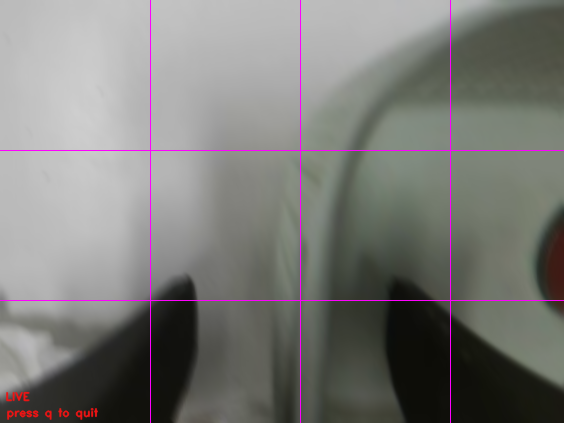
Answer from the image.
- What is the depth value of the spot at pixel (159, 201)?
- 14.1 cm
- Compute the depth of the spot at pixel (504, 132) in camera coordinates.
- 15.4 cm
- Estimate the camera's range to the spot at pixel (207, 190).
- 14.4 cm
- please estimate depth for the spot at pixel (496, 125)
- 15.3 cm
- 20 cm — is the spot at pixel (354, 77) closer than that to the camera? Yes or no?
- Yes
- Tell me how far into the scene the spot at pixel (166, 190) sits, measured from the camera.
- 14.1 cm
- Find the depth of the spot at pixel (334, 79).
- 14.6 cm
